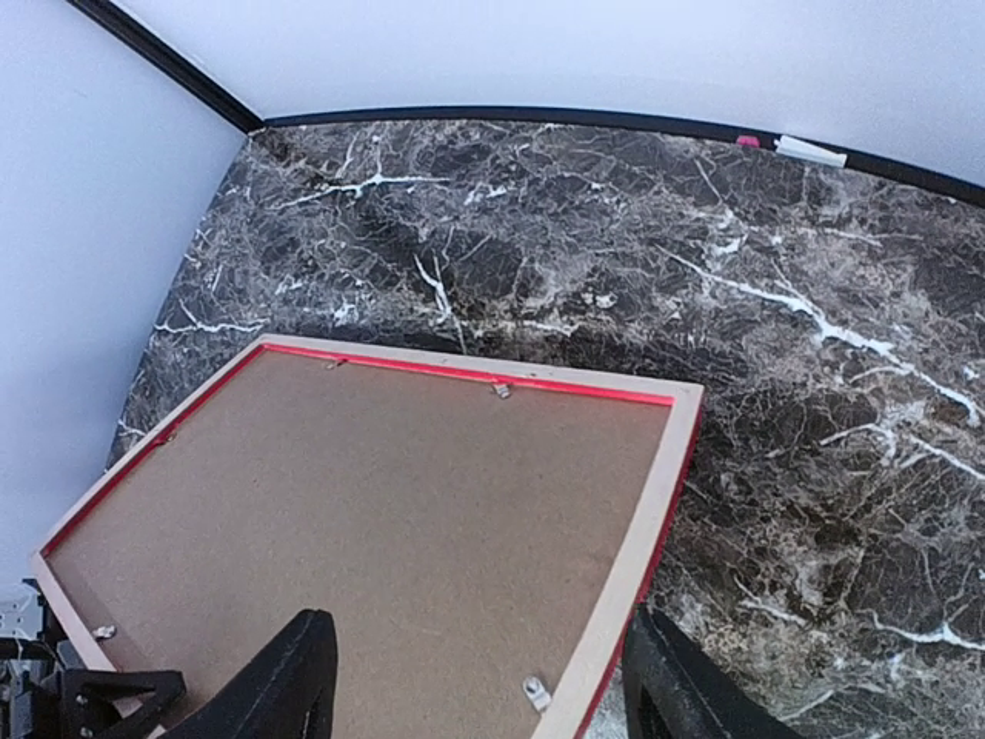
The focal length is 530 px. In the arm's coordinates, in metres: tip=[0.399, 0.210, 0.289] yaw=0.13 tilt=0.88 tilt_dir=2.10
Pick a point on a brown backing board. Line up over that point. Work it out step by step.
Brown backing board: pixel (370, 508)
Spot straight below the gripper: (610, 588)
Gap right in the picture ≈ -0.142 m
Gap up in the picture ≈ 0.042 m
Picture right, in the arm's axes = (cos(yaw), sin(yaw)) = (cos(0.13), sin(0.13)) = (0.992, 0.130)
Picture up, in the arm's axes = (-sin(yaw), cos(yaw)) = (-0.130, 0.992)
Move = gap right × picture right + gap up × picture up = -0.142 × (0.992, 0.130) + 0.042 × (-0.130, 0.992) = (-0.146, 0.023) m
Target = tip + move = (0.399, 0.210) + (-0.146, 0.023) = (0.253, 0.233) m
Distance to move = √((-0.146)² + 0.023²) = 0.148 m
Lined up to begin with (within 0.02 m)? 0.148 ≥ 0.02, so no
